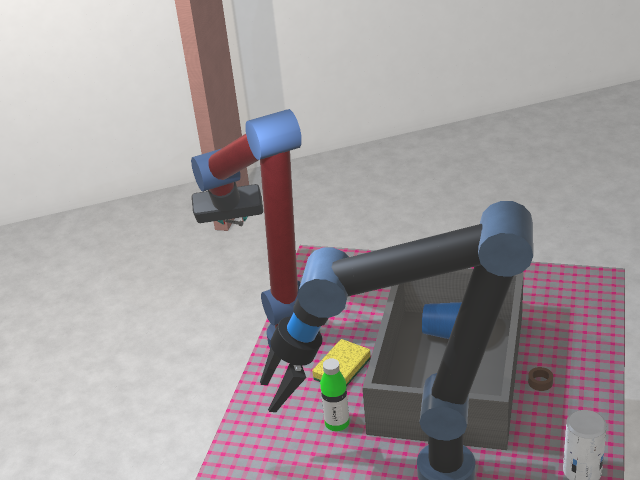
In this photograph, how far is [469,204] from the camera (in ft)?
12.610

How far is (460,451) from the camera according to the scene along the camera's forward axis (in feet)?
5.709

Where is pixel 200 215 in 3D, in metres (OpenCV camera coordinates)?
(-0.255, -0.052, 2.156)

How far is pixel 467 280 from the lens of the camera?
6.859 ft

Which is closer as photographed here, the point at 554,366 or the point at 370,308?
the point at 554,366

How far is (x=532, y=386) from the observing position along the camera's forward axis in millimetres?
1953

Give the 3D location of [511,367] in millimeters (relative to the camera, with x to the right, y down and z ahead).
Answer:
(347, 231, 1835)

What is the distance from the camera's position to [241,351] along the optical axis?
3.256 metres

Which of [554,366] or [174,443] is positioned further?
[174,443]

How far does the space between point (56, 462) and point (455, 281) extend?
1.441 meters

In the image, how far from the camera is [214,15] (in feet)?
11.604

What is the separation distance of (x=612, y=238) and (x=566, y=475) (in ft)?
6.454

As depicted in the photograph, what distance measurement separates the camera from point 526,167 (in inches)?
158.53

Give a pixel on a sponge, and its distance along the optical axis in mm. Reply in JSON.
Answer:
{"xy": [347, 358], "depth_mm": 2034}

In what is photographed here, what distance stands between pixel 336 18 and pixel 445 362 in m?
2.567

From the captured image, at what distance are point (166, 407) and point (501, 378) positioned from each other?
1386mm

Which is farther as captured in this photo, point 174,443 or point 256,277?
point 256,277

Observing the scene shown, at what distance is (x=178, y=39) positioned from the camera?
3814mm
